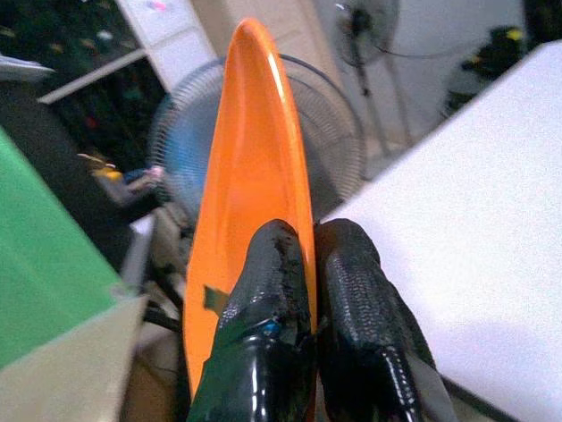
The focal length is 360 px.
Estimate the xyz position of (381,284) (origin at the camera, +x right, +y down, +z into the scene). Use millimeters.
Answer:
(19, 14, 66)

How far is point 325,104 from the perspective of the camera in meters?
0.749

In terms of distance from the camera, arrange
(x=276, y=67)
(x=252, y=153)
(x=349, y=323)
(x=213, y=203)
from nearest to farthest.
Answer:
(x=349, y=323) < (x=276, y=67) < (x=252, y=153) < (x=213, y=203)

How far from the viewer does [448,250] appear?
336 mm

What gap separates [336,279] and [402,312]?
0.042 ft

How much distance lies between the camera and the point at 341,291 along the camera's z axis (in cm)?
6.5

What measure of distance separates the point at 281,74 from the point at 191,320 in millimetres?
187

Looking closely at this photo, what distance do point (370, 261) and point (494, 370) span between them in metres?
0.205

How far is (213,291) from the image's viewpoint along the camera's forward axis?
21.4 cm

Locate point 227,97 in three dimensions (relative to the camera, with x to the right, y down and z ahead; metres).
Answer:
(-0.026, -0.054, 0.172)

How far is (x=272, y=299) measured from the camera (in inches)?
2.46

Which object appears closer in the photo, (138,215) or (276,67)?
(276,67)

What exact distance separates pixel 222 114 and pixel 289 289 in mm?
137

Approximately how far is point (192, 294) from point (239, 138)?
0.115 metres

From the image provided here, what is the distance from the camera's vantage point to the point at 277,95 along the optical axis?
8.7cm

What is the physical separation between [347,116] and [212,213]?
616 mm

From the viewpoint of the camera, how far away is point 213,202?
21.0 centimetres

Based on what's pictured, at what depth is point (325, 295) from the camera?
2.69 inches

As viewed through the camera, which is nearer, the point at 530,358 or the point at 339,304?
the point at 339,304

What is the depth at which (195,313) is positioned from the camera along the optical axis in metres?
0.231

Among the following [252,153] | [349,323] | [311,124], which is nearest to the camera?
[349,323]

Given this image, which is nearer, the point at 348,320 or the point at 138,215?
the point at 348,320

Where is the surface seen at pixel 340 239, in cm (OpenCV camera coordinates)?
(1.3, 0.6, 7.7)
